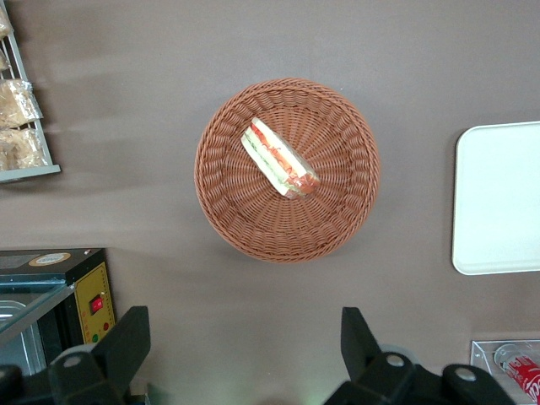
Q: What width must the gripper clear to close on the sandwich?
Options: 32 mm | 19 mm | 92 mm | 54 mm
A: 54 mm
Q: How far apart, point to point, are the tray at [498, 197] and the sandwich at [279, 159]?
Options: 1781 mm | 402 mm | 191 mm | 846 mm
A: 402 mm
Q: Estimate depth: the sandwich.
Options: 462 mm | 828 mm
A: 462 mm
